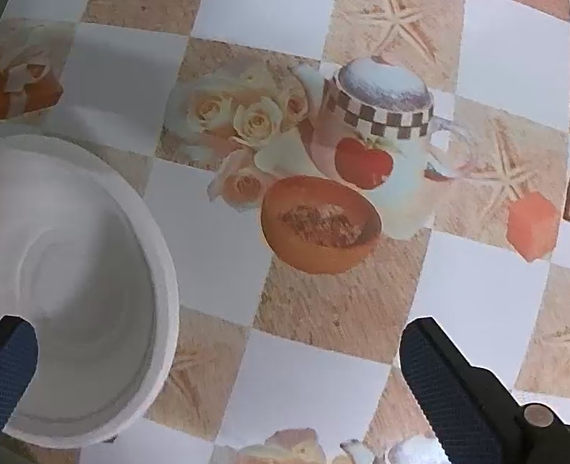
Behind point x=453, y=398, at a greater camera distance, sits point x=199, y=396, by 15.1 cm.
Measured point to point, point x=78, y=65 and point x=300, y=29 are 13.8 cm apart.
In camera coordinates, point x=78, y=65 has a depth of 23.9 cm.
